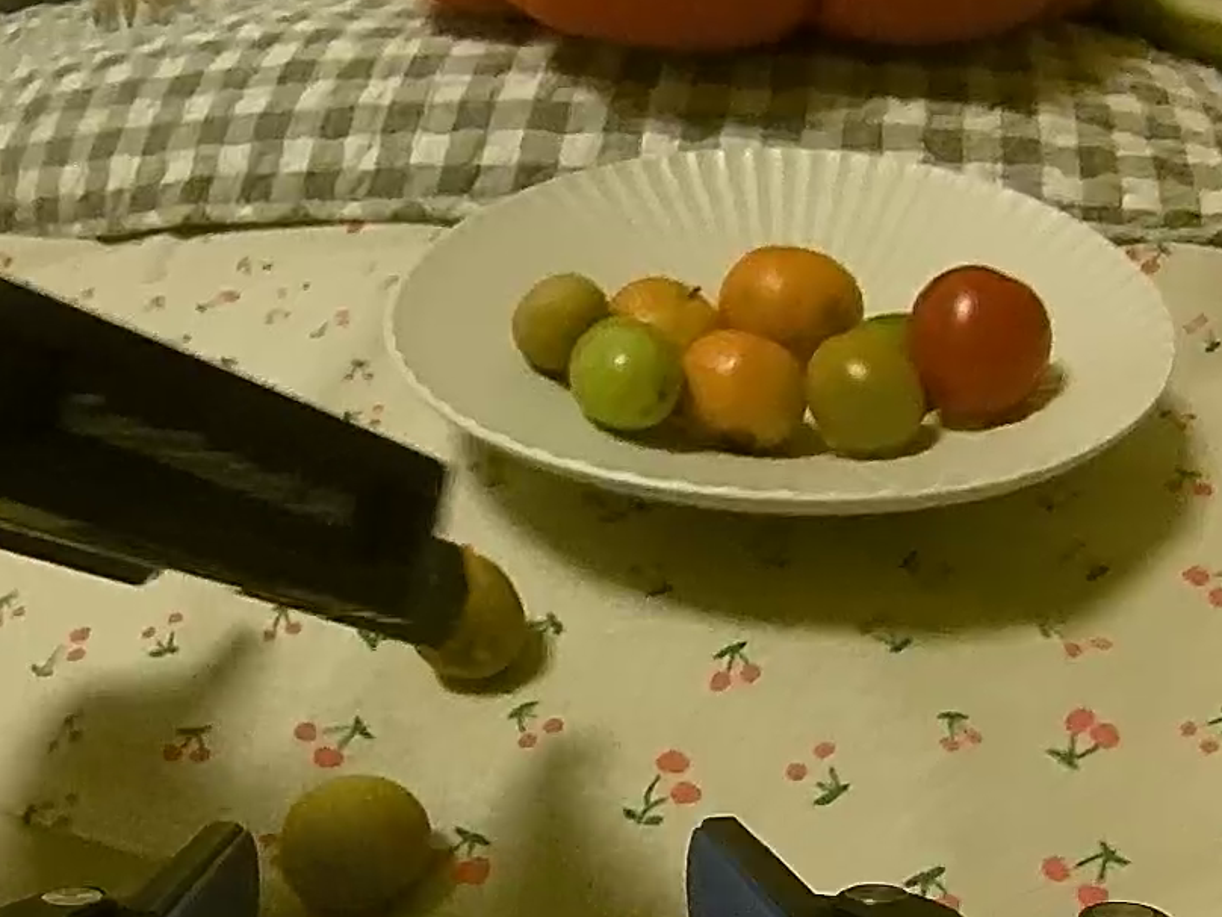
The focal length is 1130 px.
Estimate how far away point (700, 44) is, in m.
0.401
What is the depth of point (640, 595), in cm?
25.6
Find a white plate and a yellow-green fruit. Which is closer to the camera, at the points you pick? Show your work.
White plate: pixel (890, 220), depth ≈ 34.3 cm
Yellow-green fruit: pixel (351, 854), depth ≈ 19.3 cm
Compare the depths: 19.3 < 34.3
Answer: yellow-green fruit
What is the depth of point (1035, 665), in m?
0.220
